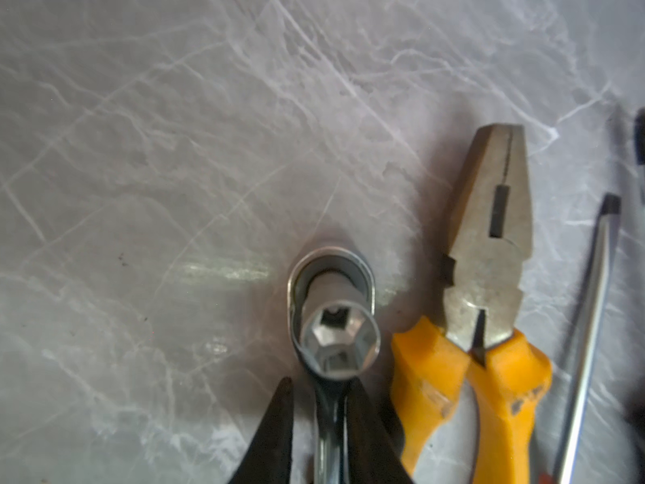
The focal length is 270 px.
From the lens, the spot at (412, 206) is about 91 millimeters away.
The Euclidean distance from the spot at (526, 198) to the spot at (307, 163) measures 64 millimeters.
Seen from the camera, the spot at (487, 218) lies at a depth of 76 millimeters.
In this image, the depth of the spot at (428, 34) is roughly 83 millimeters.
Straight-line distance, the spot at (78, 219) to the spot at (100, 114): 32 millimeters.
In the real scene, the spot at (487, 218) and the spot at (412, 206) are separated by 22 millimeters, point to point.
